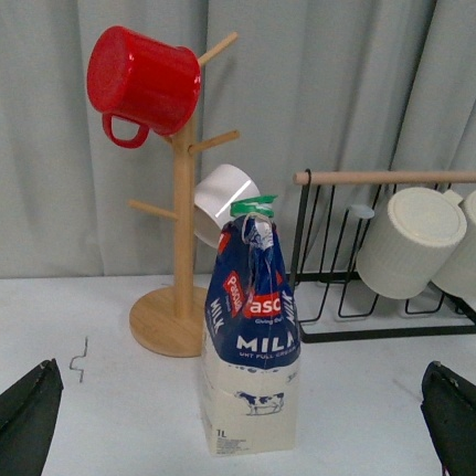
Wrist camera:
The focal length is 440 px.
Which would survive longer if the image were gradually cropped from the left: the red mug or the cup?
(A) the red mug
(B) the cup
B

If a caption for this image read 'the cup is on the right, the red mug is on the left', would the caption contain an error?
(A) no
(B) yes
A

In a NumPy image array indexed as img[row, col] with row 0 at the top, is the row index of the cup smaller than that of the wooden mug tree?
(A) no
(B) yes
B

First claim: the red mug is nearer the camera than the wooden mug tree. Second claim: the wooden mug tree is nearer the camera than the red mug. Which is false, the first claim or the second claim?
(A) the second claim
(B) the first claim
A

